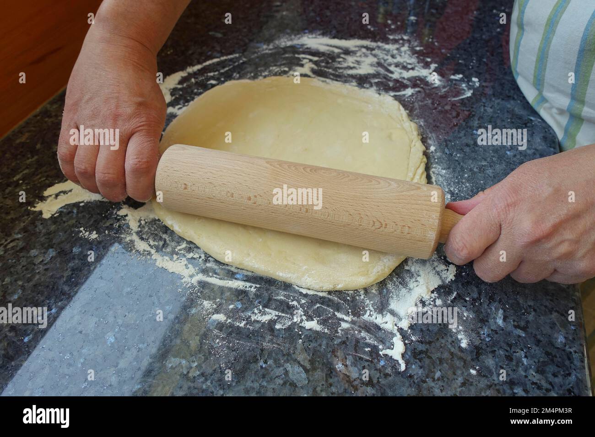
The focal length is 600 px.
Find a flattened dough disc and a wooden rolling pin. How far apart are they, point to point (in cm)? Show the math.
Flattened dough disc: at (300, 141), depth ~ 58.7 cm
Wooden rolling pin: at (323, 221), depth ~ 48.4 cm
Gap across the image ~ 7.9 cm
Depth gap = 58.7 - 48.4 = 10.3 cm
Distance = sqrt(gap across the image**2 + depth gap**2) = sqrt(7.9**2 + 10.3**2) = 13.0 cm
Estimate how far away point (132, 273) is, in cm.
51.4
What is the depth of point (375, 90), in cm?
64.5
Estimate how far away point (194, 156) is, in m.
0.514
